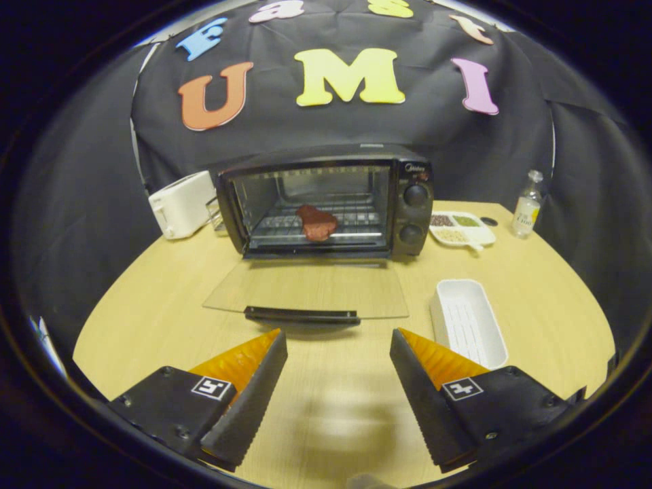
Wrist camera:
As the crow flies, the spot at 528,246 to the white rectangular tray near 468,322 is 0.36 m.
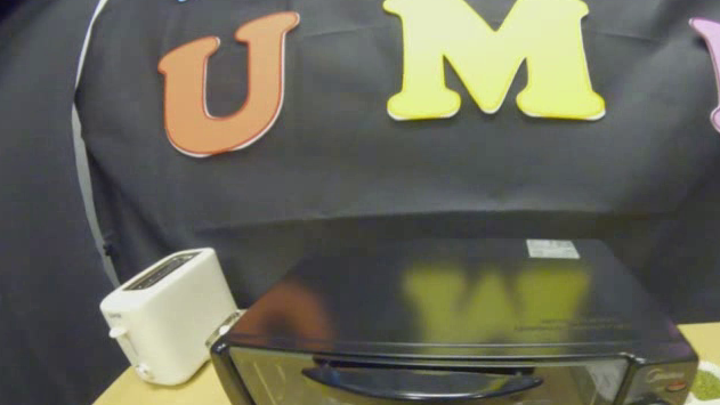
As the crow flies, the spot at 526,33 to the black toaster oven near 443,353 is 0.59 m.
